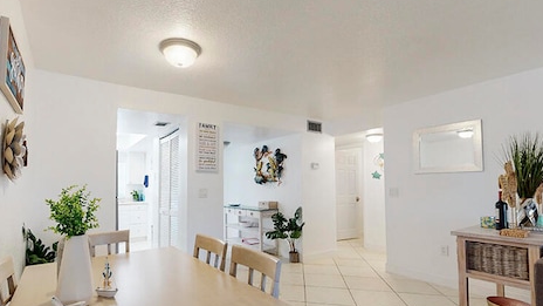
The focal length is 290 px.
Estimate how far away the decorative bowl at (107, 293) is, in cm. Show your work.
Endpoints: (96, 291), (117, 292)
Real size ~ 8.5 cm
Apparent size = sqrt((117 - 96)**2 + (292 - 291)**2) = 21 px
Depth = focal length * real size / apparent size = 290 * 8.5 / 21 = 117.4 cm
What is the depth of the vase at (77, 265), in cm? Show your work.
Endpoints: (74, 236), (74, 303)
Real size ~ 24.6 cm
Apparent size = 303 - 236 = 67 px
Depth = focal length * real size / apparent size = 290 * 24.6 / 67 = 106.5 cm
